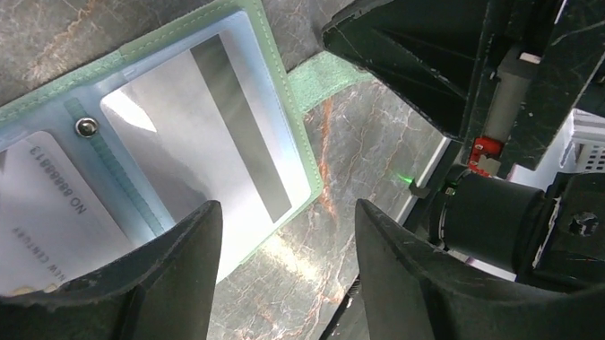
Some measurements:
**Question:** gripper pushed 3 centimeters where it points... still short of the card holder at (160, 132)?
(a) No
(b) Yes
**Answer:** a

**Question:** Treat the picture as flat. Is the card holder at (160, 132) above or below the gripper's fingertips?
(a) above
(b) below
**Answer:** a

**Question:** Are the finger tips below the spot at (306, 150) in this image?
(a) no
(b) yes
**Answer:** b

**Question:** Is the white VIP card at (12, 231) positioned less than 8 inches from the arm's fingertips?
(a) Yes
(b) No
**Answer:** a

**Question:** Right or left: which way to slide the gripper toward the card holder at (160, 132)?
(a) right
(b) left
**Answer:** b

